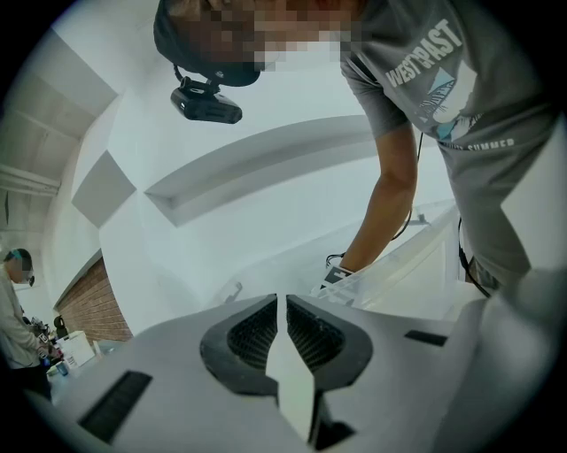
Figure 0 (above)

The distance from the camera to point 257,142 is 424 mm.
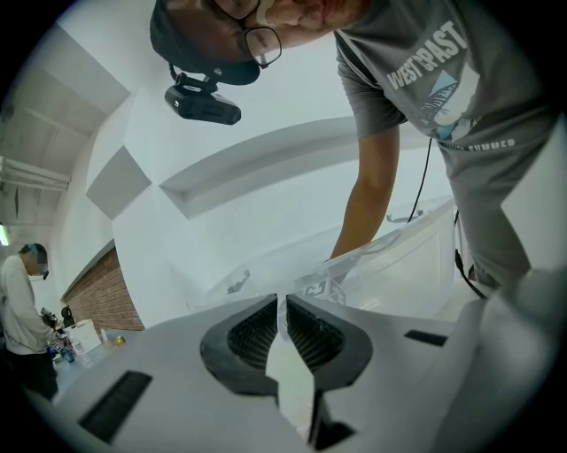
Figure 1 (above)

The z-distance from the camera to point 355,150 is 556 mm.
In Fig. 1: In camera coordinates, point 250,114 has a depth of 409 mm.
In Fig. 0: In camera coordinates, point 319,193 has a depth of 541 mm.
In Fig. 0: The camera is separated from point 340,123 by 434 mm.
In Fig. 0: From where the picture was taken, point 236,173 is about 523 mm away.
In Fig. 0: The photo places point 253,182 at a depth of 528 mm.
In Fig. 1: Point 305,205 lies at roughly 568 mm from the camera.
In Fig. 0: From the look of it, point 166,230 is 474 mm from the camera.
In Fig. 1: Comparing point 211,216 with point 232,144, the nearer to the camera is point 232,144.
